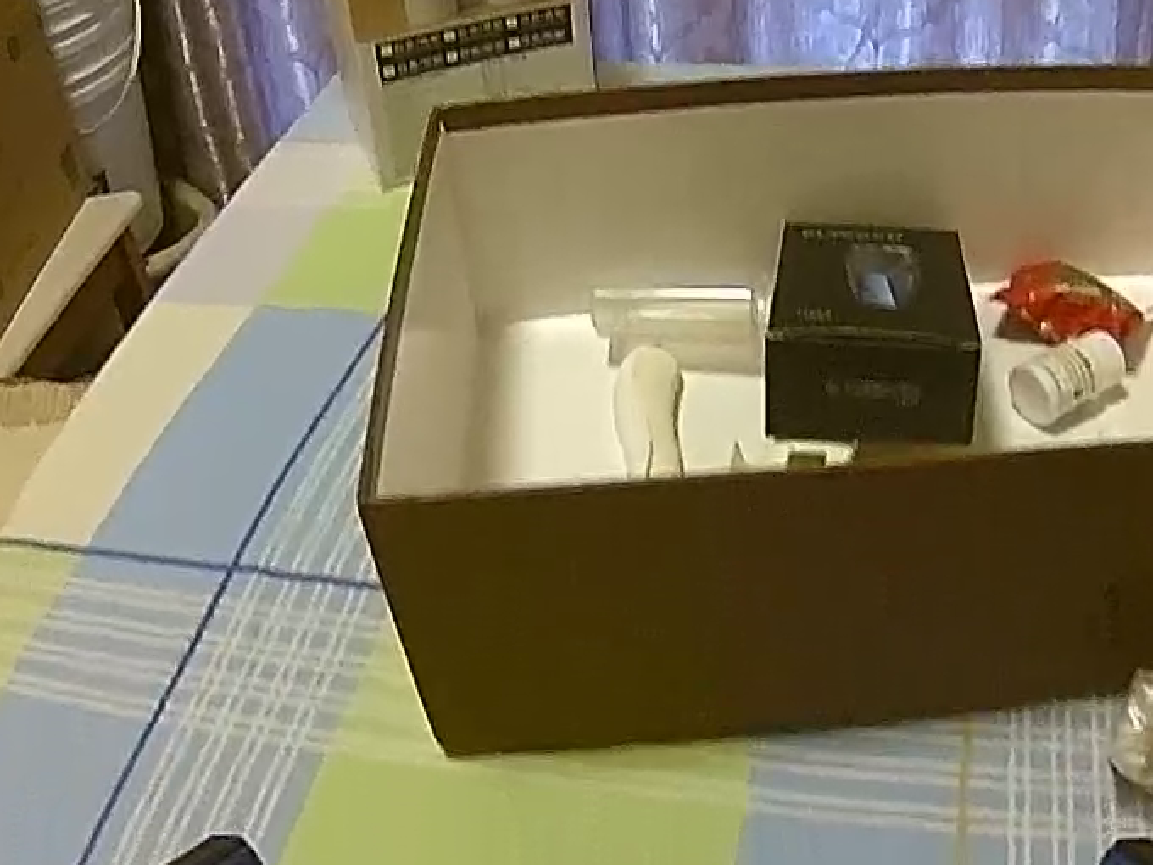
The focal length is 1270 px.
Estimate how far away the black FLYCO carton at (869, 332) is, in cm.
46.7
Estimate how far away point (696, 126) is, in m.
0.520
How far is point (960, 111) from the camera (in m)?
0.519
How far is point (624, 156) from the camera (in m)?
0.528
